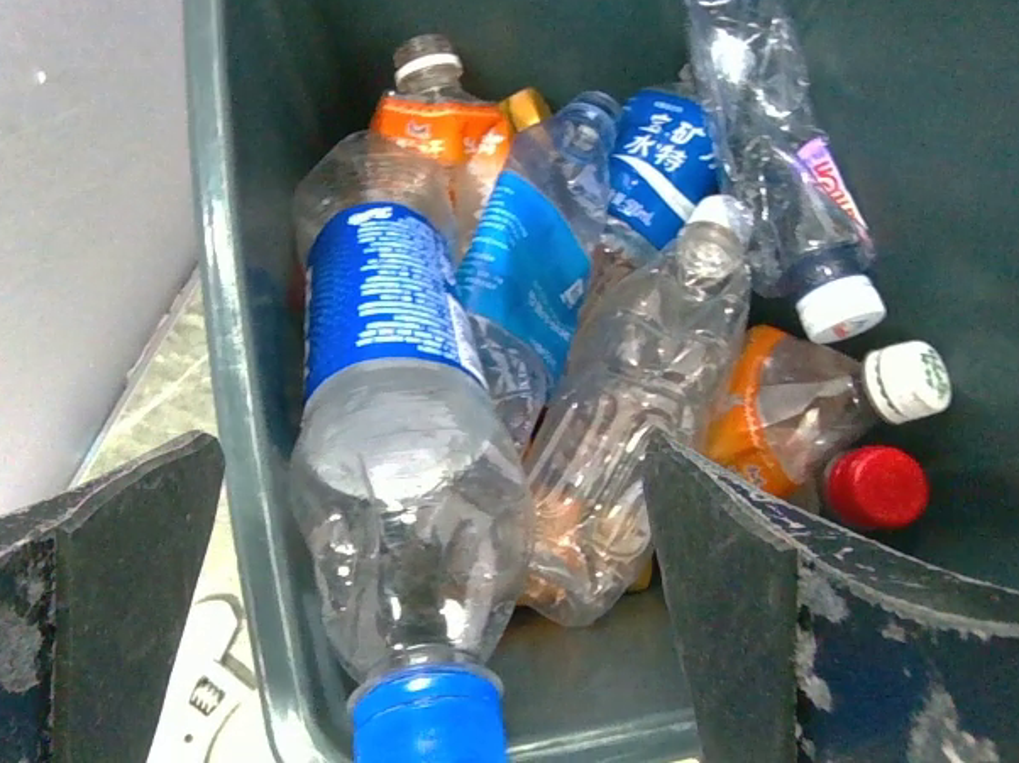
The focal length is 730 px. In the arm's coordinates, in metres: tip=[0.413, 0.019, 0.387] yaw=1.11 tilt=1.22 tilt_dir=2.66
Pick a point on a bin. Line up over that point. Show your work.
Bin: at (992, 110)
Spot straight below the gripper: (428, 469)
Offset right in the image ≈ 0.194 m
Offset up in the image ≈ 0.137 m
Image right, in the arm's axes = (cos(yaw), sin(yaw)) = (cos(1.11), sin(1.11)) = (0.445, 0.896)
Image up, in the arm's axes = (-sin(yaw), cos(yaw)) = (-0.896, 0.445)
Move = offset right × image right + offset up × image up = 0.194 × (0.445, 0.896) + 0.137 × (-0.896, 0.445) = (-0.036, 0.235) m
New position = tip + move = (0.413, 0.019) + (-0.036, 0.235) = (0.377, 0.254) m
Distance to move = √((-0.036)² + 0.235²) = 0.238 m
Lined up before moving (within 0.02 m)? 0.238 ≥ 0.02, so no
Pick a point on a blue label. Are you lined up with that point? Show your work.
Blue label: at (664, 154)
Spot straight below the gripper: (428, 469)
Offset right in the image ≈ 0.111 m
Offset up in the image ≈ 0.180 m
Image right, in the arm's axes = (cos(yaw), sin(yaw)) = (cos(1.11), sin(1.11)) = (0.445, 0.896)
Image up, in the arm's axes = (-sin(yaw), cos(yaw)) = (-0.896, 0.445)
Move = offset right × image right + offset up × image up = 0.111 × (0.445, 0.896) + 0.180 × (-0.896, 0.445) = (-0.112, 0.180) m
New position = tip + move = (0.413, 0.019) + (-0.112, 0.180) = (0.301, 0.199) m
Distance to move = √((-0.112)² + 0.180²) = 0.212 m
Lined up (within 0.02 m)? 0.212 ≥ 0.02, so no
